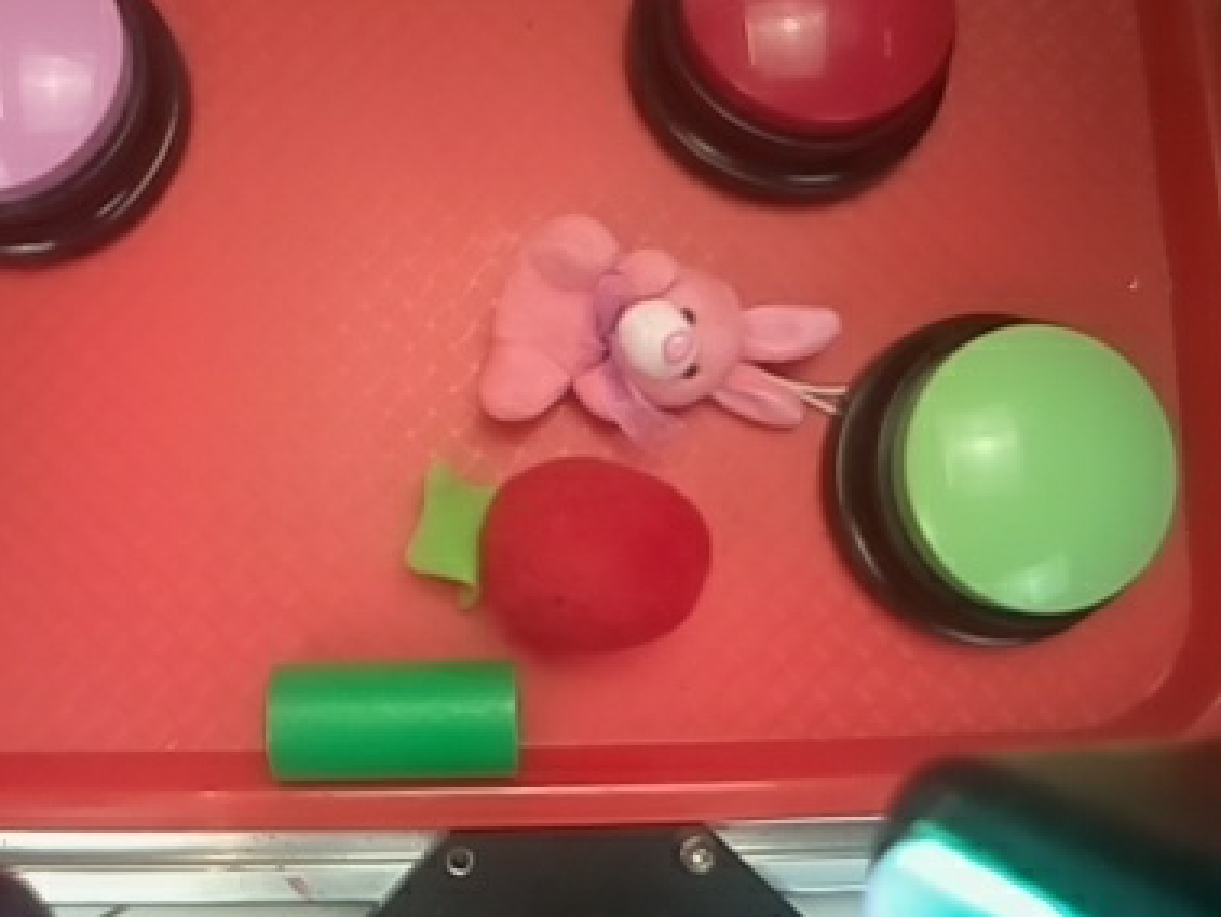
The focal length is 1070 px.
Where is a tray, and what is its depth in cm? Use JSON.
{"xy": [46, 507], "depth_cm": 28.1}
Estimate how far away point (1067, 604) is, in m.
0.252
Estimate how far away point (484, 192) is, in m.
0.288
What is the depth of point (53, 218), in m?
0.269
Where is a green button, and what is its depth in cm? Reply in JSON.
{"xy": [1041, 442], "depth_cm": 25.2}
